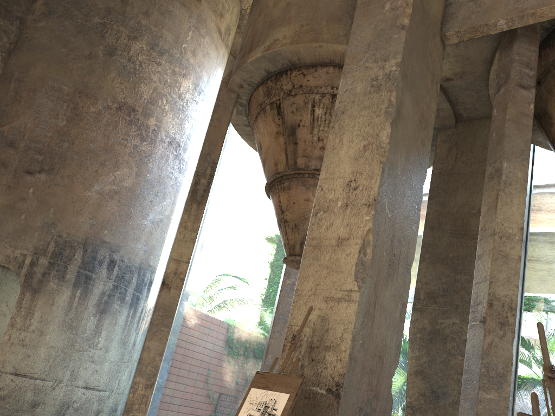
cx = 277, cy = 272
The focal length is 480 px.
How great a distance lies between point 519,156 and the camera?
5.13 metres

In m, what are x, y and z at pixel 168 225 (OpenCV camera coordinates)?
(-2.51, -1.08, 11.02)

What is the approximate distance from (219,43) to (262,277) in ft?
43.0

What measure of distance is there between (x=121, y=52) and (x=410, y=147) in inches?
301

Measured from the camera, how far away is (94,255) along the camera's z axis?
9.17 metres

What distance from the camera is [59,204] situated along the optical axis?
351 inches

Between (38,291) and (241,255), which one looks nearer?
(38,291)

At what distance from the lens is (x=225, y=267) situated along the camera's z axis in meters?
24.3

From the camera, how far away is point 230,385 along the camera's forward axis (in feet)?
121

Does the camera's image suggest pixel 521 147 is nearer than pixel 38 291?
Yes

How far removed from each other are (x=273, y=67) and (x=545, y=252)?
4042 cm

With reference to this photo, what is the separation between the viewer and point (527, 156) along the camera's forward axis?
16.9 feet

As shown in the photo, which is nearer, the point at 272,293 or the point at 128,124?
the point at 128,124

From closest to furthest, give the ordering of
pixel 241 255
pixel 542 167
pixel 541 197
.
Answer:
pixel 542 167, pixel 241 255, pixel 541 197

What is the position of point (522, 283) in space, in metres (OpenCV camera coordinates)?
(3.81, 0.17, 7.41)

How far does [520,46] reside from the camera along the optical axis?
549cm

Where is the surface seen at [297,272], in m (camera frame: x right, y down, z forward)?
(0.41, 0.01, 9.95)

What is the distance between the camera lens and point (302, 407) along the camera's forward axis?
377 centimetres

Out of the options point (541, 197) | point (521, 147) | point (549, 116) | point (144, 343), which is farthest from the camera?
point (541, 197)

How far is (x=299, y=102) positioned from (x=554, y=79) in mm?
3463

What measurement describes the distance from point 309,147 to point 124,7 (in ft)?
19.2

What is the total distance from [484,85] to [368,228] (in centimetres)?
450

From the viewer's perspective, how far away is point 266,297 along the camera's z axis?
145ft
